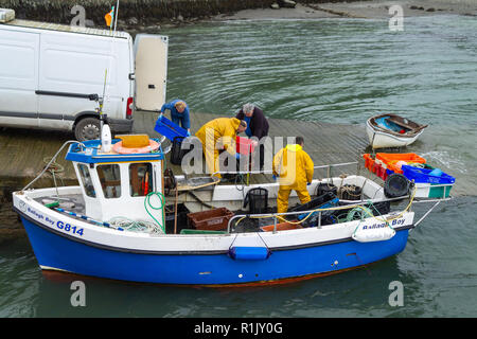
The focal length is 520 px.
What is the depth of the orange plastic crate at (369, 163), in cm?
1064.8
